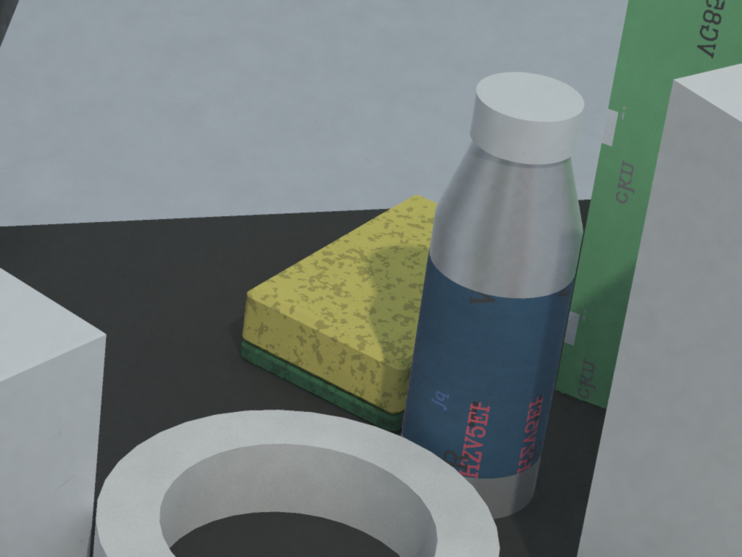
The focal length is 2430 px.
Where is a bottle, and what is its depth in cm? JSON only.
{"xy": [499, 289], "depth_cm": 67.2}
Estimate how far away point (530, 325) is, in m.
0.679
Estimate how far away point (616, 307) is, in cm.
75.3
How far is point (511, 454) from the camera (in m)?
0.703
